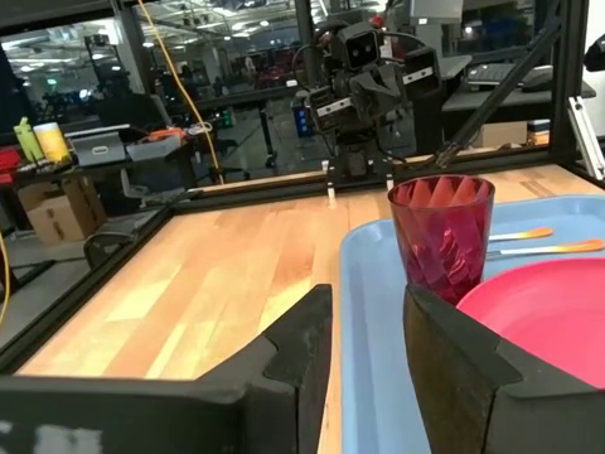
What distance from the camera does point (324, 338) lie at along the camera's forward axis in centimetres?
7.9

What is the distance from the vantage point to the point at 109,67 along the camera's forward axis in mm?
3443

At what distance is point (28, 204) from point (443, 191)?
12.406 ft

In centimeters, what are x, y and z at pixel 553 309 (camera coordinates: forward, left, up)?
(34.8, -22.5, -7.4)

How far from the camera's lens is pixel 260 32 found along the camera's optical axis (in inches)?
131.23

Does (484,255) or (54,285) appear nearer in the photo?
(484,255)

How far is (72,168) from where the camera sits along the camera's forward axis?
2.03m

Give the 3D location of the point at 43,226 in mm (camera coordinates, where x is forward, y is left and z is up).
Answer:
(3384, 2070, 4)

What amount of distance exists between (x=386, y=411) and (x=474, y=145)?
2.553ft

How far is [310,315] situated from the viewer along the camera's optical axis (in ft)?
0.27

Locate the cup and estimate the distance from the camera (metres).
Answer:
[441,240], 0.338 metres

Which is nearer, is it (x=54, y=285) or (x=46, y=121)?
(x=54, y=285)

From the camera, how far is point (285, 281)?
50.7 centimetres

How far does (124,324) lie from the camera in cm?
48.0

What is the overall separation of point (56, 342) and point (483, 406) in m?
0.52

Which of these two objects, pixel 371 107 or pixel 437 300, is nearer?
pixel 437 300

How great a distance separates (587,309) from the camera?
13.47 inches

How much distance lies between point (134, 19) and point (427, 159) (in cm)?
321.6
